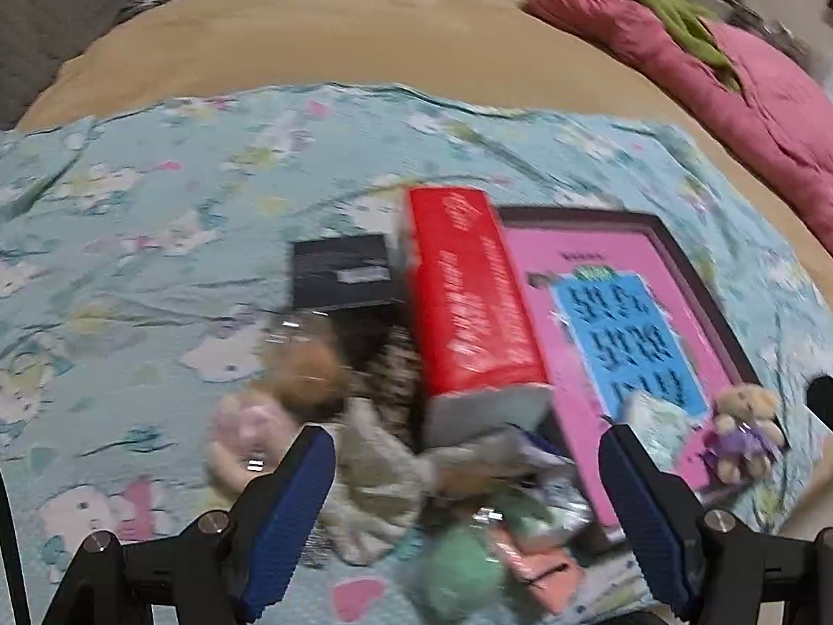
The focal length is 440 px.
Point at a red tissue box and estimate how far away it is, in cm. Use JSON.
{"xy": [483, 372], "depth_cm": 24.0}
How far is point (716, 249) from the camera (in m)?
0.510
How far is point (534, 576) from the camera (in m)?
0.229
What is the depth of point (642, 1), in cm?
86.4
